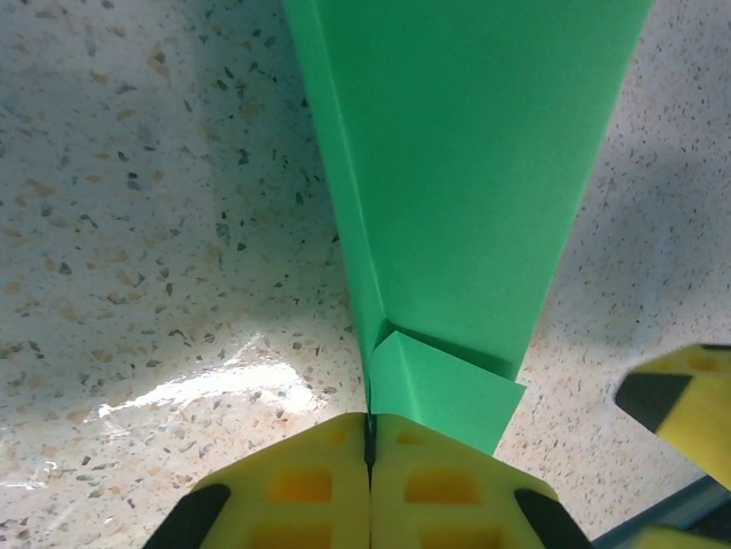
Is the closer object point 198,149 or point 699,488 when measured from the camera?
point 198,149

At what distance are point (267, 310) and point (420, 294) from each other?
4.6 cm

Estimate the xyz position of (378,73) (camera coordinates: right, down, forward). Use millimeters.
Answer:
(3, -49, 108)

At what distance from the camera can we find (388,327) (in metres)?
0.135

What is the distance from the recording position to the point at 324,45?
104 mm

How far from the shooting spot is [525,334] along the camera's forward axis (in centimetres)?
16.7

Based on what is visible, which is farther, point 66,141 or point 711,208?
point 711,208

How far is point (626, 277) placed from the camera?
20.5 cm

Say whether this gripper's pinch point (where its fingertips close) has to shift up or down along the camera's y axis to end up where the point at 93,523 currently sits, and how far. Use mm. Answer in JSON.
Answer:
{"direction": "down", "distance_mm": 27}

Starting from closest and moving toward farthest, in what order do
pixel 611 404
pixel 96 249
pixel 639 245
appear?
1. pixel 96 249
2. pixel 639 245
3. pixel 611 404

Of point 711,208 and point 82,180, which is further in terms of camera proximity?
point 711,208

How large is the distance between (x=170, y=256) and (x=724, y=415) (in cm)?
19.1

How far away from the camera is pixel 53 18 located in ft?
0.265

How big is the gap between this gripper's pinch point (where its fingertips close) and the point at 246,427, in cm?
4.6

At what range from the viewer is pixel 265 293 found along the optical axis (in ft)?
0.380

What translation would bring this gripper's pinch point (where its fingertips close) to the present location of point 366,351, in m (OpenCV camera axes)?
(-0.001, -0.013, 0.031)

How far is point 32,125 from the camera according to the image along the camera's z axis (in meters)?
0.083

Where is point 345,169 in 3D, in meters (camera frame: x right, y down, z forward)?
(-0.005, -0.027, 0.115)

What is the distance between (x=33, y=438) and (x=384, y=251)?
9.4cm

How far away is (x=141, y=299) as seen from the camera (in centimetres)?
10.0

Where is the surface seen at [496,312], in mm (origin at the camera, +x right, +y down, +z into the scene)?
(46, 14, 156)

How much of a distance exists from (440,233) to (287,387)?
6.3 cm

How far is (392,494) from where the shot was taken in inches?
2.40

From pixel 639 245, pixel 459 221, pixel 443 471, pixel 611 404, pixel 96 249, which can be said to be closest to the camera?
pixel 443 471

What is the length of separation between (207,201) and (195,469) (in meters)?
0.071

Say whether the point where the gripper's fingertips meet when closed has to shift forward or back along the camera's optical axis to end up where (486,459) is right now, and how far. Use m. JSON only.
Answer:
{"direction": "back", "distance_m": 0.023}
